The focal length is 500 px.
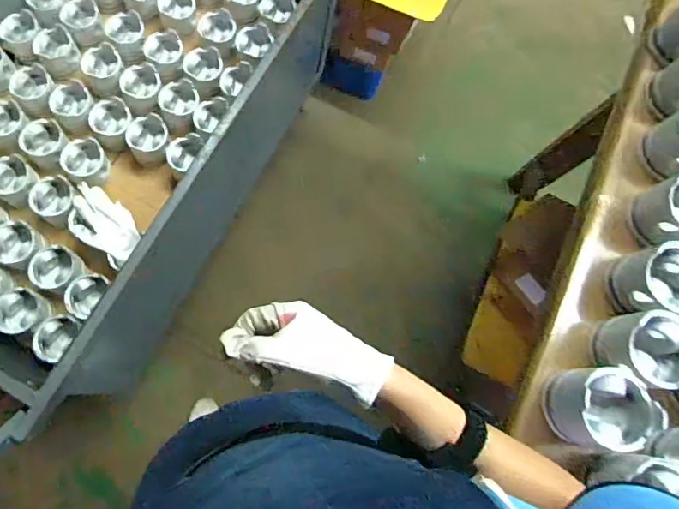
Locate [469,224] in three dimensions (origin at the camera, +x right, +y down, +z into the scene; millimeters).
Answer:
(403, -99, 1662)

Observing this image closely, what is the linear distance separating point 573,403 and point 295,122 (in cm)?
120.6

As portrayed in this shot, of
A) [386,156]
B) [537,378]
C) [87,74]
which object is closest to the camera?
[537,378]

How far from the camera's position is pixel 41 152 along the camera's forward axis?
3.277 feet

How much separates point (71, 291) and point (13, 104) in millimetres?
457

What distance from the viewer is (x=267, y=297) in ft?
6.055

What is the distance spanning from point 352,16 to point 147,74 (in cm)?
64.3

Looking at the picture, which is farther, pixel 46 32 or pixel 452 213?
pixel 452 213

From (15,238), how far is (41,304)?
0.498 ft

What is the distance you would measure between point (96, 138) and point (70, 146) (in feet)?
0.189

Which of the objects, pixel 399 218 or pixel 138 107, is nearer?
pixel 138 107

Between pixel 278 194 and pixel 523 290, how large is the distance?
90.7 cm

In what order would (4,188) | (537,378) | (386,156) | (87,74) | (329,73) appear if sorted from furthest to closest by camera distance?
(386,156), (329,73), (87,74), (4,188), (537,378)

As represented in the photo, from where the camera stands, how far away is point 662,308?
68.7 centimetres

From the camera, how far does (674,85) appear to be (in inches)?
32.09

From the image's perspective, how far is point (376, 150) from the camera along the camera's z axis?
5.595 feet

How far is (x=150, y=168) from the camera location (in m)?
1.088

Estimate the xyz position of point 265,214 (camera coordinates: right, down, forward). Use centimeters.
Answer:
(-28.1, -14.9, 183.0)

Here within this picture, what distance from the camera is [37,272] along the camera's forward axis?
0.931m

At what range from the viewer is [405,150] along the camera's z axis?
1701 mm

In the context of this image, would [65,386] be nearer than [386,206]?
Yes

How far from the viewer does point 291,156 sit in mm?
1757

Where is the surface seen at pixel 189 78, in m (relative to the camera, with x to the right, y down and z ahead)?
(-0.350, -0.409, 1.103)
